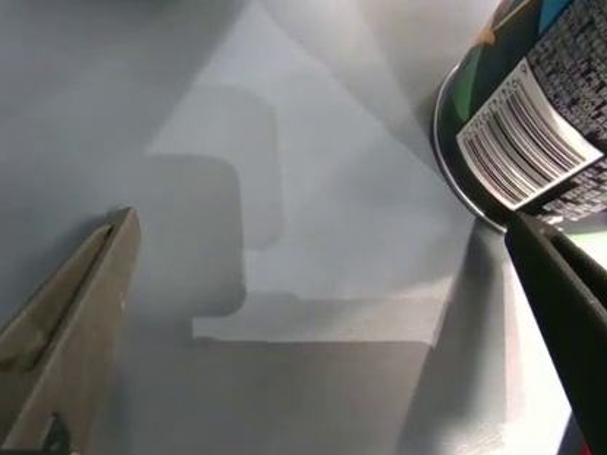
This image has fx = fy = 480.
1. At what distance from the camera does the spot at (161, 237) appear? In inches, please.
5 in or so.
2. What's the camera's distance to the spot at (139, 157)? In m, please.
It's 0.14 m away.
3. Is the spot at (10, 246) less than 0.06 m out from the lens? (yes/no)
No
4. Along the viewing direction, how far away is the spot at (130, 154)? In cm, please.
14 cm.
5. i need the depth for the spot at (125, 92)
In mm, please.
Roughly 143 mm from the viewpoint.
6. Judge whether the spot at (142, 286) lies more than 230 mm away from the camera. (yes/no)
No
